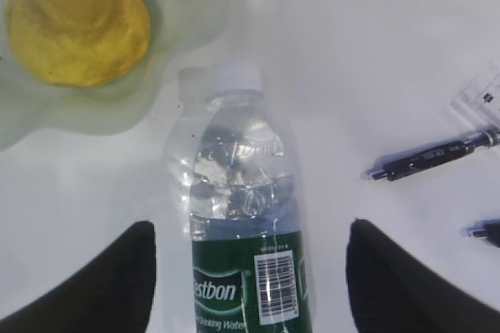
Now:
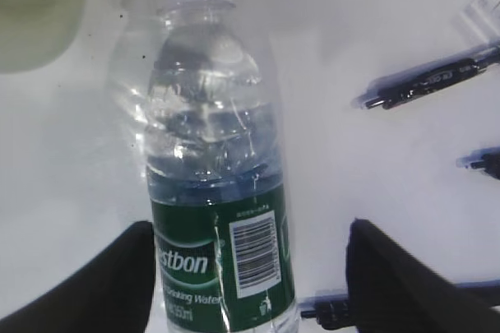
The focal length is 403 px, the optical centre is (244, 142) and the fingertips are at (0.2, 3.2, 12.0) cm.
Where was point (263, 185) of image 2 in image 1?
[283, 228]
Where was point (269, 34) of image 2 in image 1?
[291, 120]
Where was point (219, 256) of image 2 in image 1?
[245, 285]
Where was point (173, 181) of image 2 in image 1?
[210, 220]
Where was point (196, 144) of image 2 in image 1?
[229, 191]
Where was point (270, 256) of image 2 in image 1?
[288, 290]
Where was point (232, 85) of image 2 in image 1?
[259, 148]
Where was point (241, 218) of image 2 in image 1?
[264, 252]
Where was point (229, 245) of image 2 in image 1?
[254, 275]
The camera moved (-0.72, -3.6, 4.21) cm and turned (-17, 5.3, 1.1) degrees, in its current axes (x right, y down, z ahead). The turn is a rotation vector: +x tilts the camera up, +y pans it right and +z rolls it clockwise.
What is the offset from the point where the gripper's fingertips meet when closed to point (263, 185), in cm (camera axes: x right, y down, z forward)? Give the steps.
Same point in image 1: (283, 228)
Lens distortion: small
With the camera's turn undone = (283, 228) rotated by (17, -5.3, -1.1) degrees = (245, 106)
Parallax in y = 106 - 185 = -79 px
Pixels from centre = 106 - 142 = -36 px
Depth = (focal length · move down - pixels from centre · move ahead) / parallax = (403 · (-3.6) - (-36) · 4.21) / (-79) = (-1450.8 - (-151.56)) / (-79) = -1299.24 / (-79) = 16.4 cm
Right of the camera = (x - centre x) · depth / focal length = (263 - 244) · 16.4 / 403 = 0.8 cm
Down from the camera = (y - centre y) · depth / focal length = (185 - 142) · 16.4 / 403 = 1.7 cm
From the fingertips = (right, down, depth) - fingertips = (0.8, 1.7, 16.4) - (0.2, 3.2, 12.0) = (0.6, -1.5, 4.4) cm
Would closing now pinch that exact spot? no
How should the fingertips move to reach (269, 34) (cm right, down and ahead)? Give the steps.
Same point in image 1: (291, 120)
Lens distortion: small
With the camera's turn undone = (291, 120) rotated by (17, -5.3, -1.1) degrees = (253, -6)
Parallax in y = -6 - 34 = -40 px
Pixels from centre = -6 - 142 = -148 px
Depth = (focal length · move down - pixels from centre · move ahead) / parallax = (403 · (-3.6) - (-148) · 4.21) / (-40) = (-1450.8 - (-623.08)) / (-40) = -827.72 / (-40) = 20.7 cm
Right of the camera = (x - centre x) · depth / focal length = (269 - 244) · 20.7 / 403 = 1.3 cm
Down from the camera = (y - centre y) · depth / focal length = (34 - 142) · 20.7 / 403 = -5.5 cm
From the fingertips = (right, down, depth) - fingertips = (1.3, -5.5, 20.7) - (0.2, 3.2, 12.0) = (1.1, -8.7, 8.7) cm
Would closing now pinch that exact spot? no
